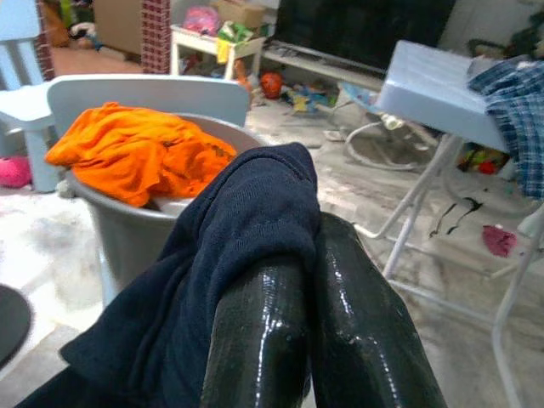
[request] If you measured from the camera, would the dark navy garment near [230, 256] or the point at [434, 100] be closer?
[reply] The dark navy garment near [230, 256]
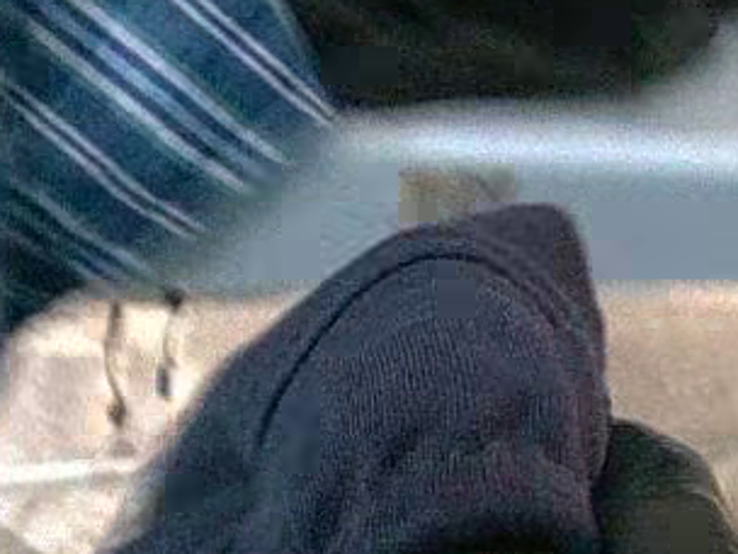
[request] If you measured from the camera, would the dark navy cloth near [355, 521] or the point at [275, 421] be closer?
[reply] The dark navy cloth near [355, 521]
